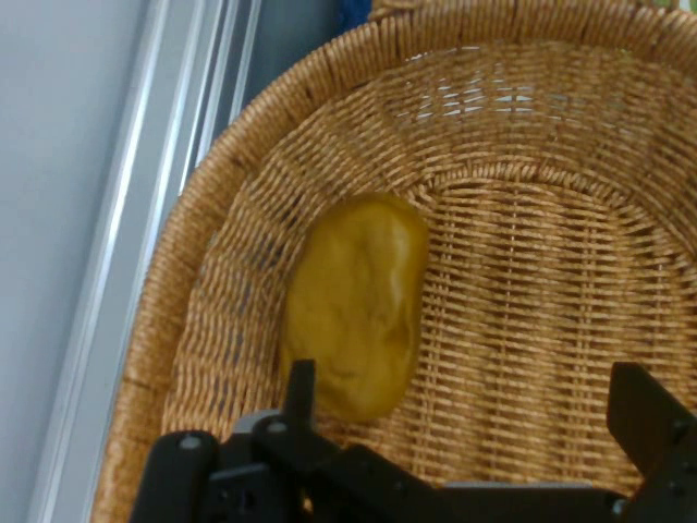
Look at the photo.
Check whether the camera can see a potato. Yes.
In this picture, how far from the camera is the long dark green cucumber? Not in this picture.
